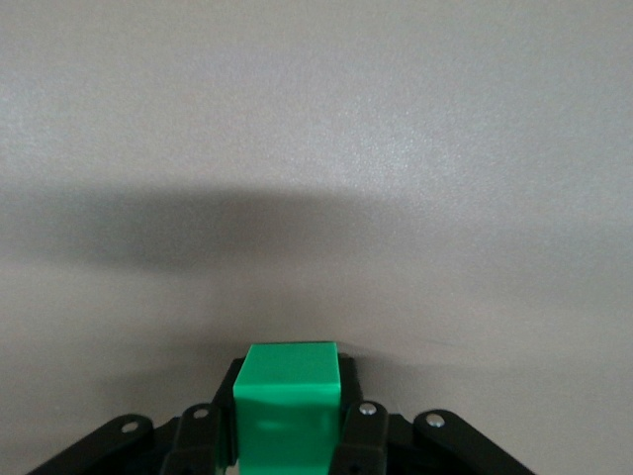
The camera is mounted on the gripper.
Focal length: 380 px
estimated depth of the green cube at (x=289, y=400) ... 121 millimetres
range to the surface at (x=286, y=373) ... 128 millimetres
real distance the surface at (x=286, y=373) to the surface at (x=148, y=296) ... 62 millimetres
